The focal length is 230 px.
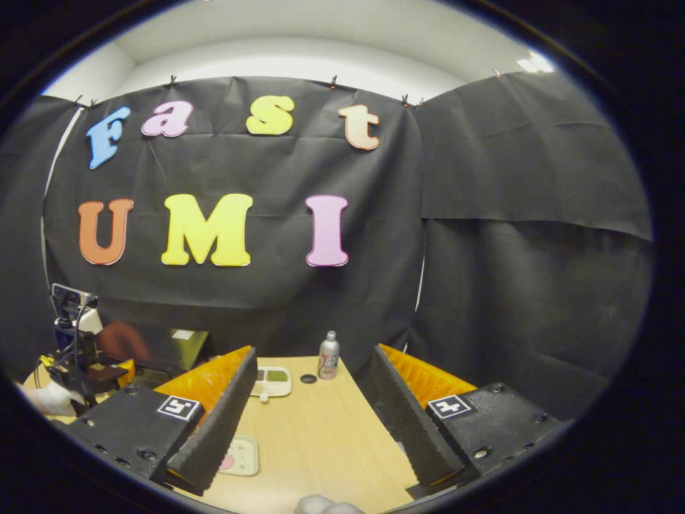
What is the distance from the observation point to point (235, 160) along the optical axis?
0.722m

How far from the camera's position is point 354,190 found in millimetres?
843

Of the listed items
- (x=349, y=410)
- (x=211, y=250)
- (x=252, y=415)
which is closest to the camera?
(x=252, y=415)

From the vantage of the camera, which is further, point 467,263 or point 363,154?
point 363,154

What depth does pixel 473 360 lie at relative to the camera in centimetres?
63.4

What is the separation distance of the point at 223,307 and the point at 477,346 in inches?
36.57

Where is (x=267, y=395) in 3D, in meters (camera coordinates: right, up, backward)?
(-0.190, -0.435, -0.495)

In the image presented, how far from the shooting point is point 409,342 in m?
0.973

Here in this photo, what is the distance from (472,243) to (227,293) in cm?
89.9

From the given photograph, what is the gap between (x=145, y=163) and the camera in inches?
21.56

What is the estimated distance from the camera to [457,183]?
29.42 inches

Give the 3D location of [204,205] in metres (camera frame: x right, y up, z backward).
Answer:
(-0.494, 0.217, -0.702)

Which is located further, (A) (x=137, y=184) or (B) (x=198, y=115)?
(B) (x=198, y=115)

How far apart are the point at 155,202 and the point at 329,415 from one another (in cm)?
96.5

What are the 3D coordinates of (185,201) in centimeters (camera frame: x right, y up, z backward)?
(-56.4, 23.7, -66.8)

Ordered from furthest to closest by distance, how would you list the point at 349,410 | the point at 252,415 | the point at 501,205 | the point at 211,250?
the point at 211,250 > the point at 501,205 > the point at 349,410 > the point at 252,415

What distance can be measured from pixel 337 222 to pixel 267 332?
0.545 metres

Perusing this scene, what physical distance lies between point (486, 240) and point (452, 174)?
12.57 inches

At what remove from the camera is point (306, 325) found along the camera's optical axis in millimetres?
847

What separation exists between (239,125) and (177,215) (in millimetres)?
482

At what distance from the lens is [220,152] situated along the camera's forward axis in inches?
27.46

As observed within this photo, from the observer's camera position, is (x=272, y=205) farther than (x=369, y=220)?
No

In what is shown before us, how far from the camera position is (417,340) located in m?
0.929
